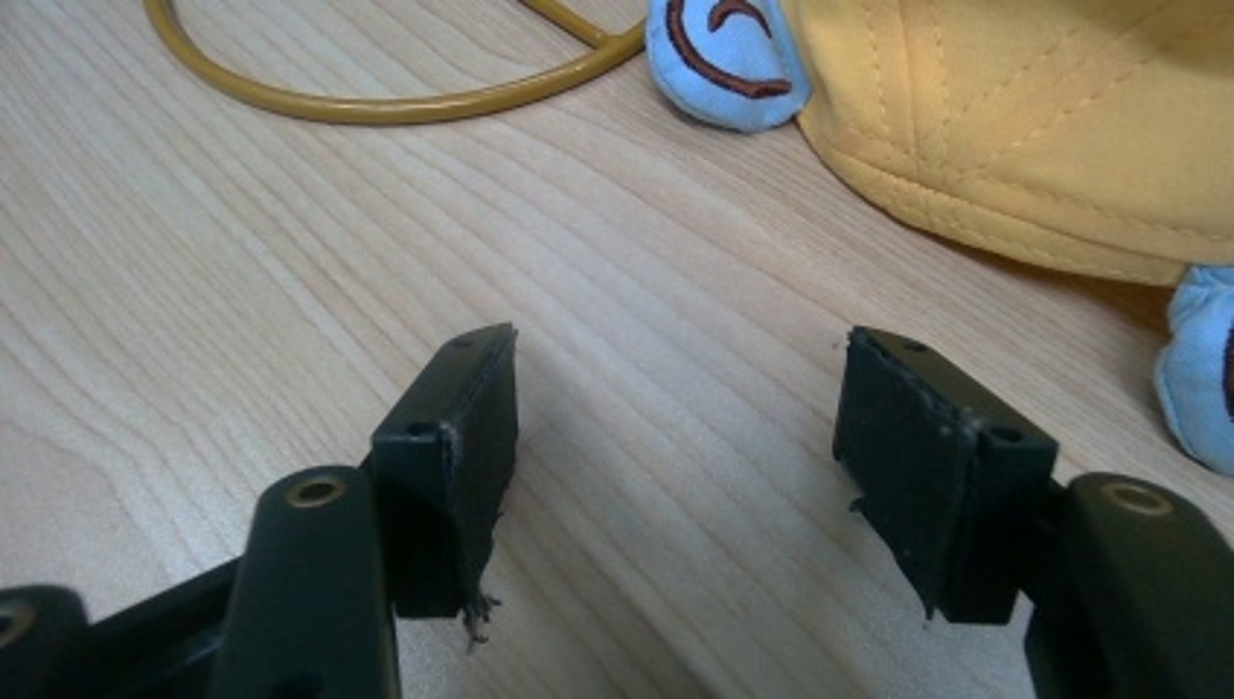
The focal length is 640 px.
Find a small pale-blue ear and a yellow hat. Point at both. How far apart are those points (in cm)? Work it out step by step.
Small pale-blue ear: pixel (1197, 356), depth ≈ 9.9 cm
Yellow hat: pixel (1022, 120), depth ≈ 11.1 cm
Difference in the image plane ≈ 4.6 cm
Depth difference = 11.1 - 9.9 = 1.2 cm
Distance = sqrt(difference in the image plane^2 + depth difference^2) = sqrt(4.6^2 + 1.2^2) = 4.8 cm
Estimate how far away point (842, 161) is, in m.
0.135
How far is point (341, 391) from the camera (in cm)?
11.3
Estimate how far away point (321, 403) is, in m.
0.112
